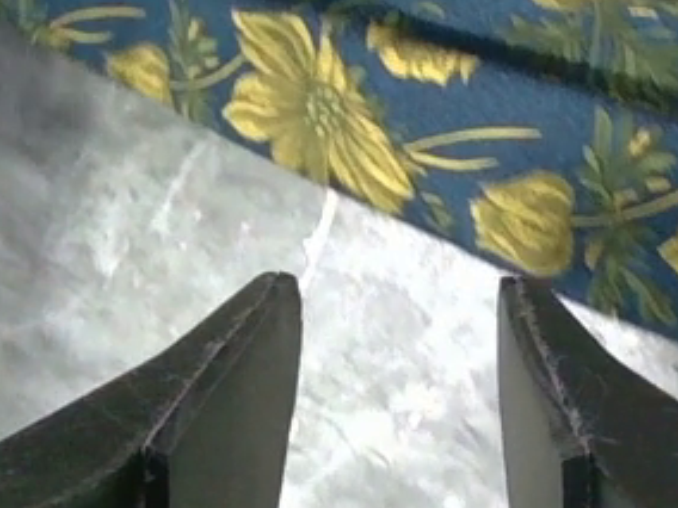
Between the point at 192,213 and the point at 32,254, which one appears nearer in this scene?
the point at 192,213

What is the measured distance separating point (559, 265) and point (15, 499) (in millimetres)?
115

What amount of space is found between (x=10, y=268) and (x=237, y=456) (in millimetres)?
192

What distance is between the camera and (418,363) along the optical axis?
0.21m

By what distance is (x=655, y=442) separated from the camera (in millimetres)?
83

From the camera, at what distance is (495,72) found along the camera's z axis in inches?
6.67

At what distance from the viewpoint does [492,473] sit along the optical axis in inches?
7.90

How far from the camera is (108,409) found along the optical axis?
0.10 m

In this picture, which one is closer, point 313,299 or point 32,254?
point 313,299

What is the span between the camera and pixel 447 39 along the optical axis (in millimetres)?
183

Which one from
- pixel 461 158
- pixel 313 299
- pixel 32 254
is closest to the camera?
pixel 461 158

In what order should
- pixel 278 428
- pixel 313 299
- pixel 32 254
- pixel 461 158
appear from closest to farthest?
pixel 278 428 → pixel 461 158 → pixel 313 299 → pixel 32 254

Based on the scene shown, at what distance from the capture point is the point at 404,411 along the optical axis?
211 millimetres

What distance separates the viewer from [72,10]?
221 mm

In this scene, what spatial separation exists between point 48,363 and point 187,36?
11.0 cm

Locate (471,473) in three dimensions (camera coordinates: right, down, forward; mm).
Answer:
(26, 42, 204)

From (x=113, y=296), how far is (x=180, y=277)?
0.080 feet

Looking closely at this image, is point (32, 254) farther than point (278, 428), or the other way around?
point (32, 254)

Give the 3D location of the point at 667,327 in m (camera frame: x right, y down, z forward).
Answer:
(0.052, 0.012, 0.161)

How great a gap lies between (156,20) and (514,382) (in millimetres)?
127

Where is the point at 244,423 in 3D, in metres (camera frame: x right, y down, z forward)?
(-0.009, 0.017, 0.108)

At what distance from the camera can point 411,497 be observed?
0.21 metres

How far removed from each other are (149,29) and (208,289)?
6.1 cm
